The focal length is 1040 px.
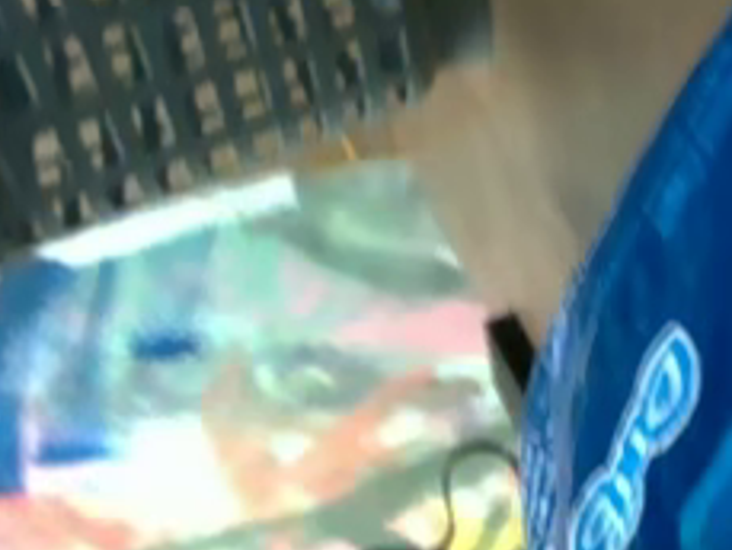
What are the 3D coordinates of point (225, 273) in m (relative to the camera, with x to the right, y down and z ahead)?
(-0.130, -0.002, 1.078)

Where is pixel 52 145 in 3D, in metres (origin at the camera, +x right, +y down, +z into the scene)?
(-0.129, -0.056, 0.484)

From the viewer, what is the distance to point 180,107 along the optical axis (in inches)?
19.31

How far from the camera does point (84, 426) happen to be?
1144mm

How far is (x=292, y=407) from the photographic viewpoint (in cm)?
118.6

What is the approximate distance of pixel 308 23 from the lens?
0.484 m

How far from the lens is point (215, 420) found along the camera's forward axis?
1.174m

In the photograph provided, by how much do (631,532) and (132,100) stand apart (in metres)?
0.438

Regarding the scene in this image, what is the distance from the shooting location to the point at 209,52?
0.477m

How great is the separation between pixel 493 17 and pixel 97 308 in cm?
66.8

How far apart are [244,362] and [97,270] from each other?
18.1cm

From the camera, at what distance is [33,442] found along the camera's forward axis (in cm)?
114.0

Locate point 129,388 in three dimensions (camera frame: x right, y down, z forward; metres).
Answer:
(-0.229, 0.115, 1.129)

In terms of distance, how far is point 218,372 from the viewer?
3.744 ft

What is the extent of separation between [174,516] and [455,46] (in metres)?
0.848

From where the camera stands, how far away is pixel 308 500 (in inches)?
50.03

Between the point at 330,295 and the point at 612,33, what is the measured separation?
2.565 ft
